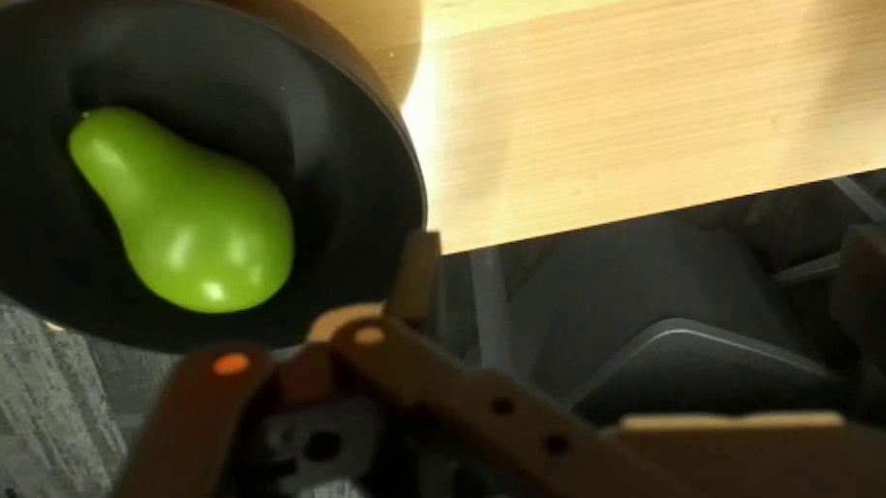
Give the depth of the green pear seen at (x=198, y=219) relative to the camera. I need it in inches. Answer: 9.8 inches, roughly.
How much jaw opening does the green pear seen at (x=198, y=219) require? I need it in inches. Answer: 2.1 inches or so.
